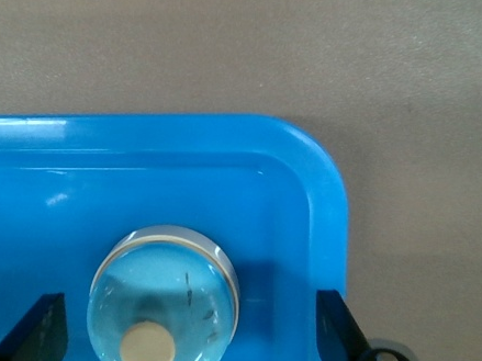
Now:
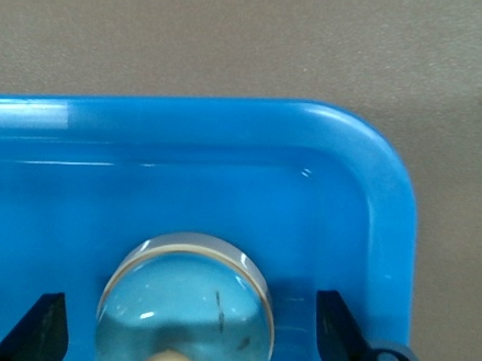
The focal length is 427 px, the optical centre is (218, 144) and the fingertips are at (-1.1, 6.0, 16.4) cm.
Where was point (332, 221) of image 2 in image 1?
[283, 212]
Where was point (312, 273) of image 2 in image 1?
[268, 256]
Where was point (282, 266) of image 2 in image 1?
[245, 250]
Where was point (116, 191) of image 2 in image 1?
[106, 191]
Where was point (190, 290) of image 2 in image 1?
[165, 272]
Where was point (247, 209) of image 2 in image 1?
[214, 203]
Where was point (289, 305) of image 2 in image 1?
[251, 283]
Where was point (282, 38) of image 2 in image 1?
[241, 59]
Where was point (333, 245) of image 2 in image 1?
[284, 232]
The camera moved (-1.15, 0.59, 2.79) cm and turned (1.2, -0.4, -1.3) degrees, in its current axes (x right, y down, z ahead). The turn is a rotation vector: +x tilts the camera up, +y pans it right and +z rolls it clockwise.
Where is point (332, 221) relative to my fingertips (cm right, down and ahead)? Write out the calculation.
In image 1: (283, 212)
Lens distortion: small
Corrected for the turn = (283, 212) rotated by (-1.2, 0.4, 1.3) degrees = (285, 223)
Disparity in x = 285 − 332 = -47 px
Pixels from centre = 285 − 218 = 67 px
Depth = (focal length × move right − pixels from centre × move ahead) ÷ disparity = (427 × (-1.15) − 67 × 2.79) ÷ (-47) = (-491.05 − 186.93) ÷ (-47) = -677.98 ÷ (-47) = 14.4 cm
Right of the camera = (x − centre x) × depth ÷ focal length = (332 − 218) × 14.4 ÷ 427 = 3.8 cm
Down from the camera = (y − centre y) × depth ÷ focal length = (221 − 144) × 14.4 ÷ 427 = 2.6 cm
From the fingertips = (right, down, depth) − fingertips = (3.8, 2.6, 14.4) − (-1.1, 6.0, 16.4) = (4.9, -3.4, -2.0) cm
If I closed now, would that point be between the fingertips? no
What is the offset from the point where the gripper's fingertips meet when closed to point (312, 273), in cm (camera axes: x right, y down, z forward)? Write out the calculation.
In image 1: (268, 256)
Lens distortion: small
Corrected for the turn = (268, 256) rotated by (-1.2, 0.4, 1.3) degrees = (269, 267)
Disparity in x = 269 − 312 = -43 px
Pixels from centre = 269 − 218 = 51 px
Depth = (focal length × move right − pixels from centre × move ahead) ÷ disparity = (427 × (-1.15) − 51 × 2.79) ÷ (-43) = (-491.05 − 142.29) ÷ (-43) = -633.34 ÷ (-43) = 14.7 cm
Right of the camera = (x − centre x) × depth ÷ focal length = (312 − 218) × 14.7 ÷ 427 = 3.2 cm
Down from the camera = (y − centre y) × depth ÷ focal length = (273 − 144) × 14.7 ÷ 427 = 4.4 cm
From the fingertips = (right, down, depth) − fingertips = (3.2, 4.4, 14.7) − (-1.1, 6.0, 16.4) = (4.3, -1.6, -1.7) cm
If I closed now, would that point be between the fingertips? maybe
